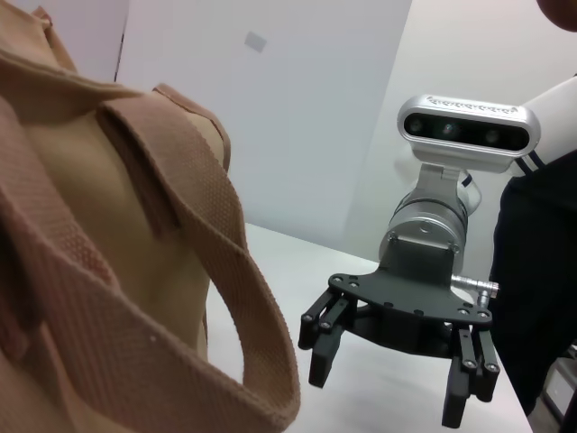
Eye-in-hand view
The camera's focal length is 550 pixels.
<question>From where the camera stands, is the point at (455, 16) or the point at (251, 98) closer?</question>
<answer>In the depth comparison of the point at (455, 16) and the point at (251, 98), the closer one is the point at (251, 98).</answer>
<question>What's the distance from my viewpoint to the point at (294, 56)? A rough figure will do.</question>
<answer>The point at (294, 56) sits 31 inches from the camera.</answer>
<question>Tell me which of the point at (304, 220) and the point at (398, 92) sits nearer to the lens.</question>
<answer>Checking the point at (304, 220) against the point at (398, 92), the one with less depth is the point at (304, 220).</answer>
